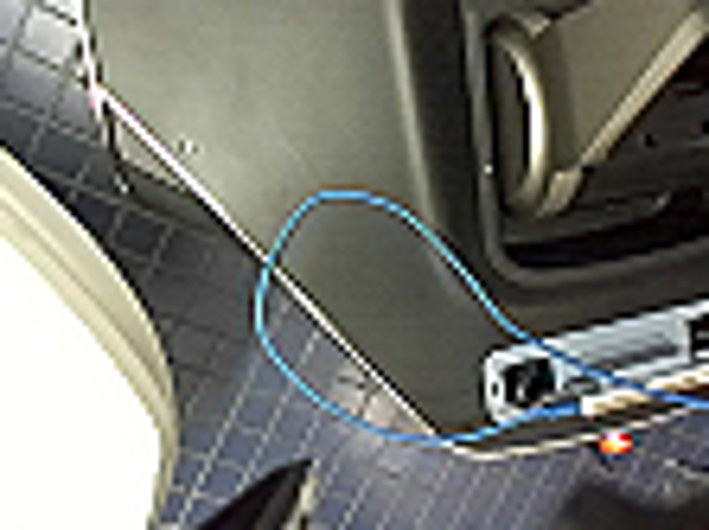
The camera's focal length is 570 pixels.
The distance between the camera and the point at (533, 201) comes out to 32.8 cm.
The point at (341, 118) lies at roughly 36.7 cm from the camera.
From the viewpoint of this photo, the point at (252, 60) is 35.6 cm away.
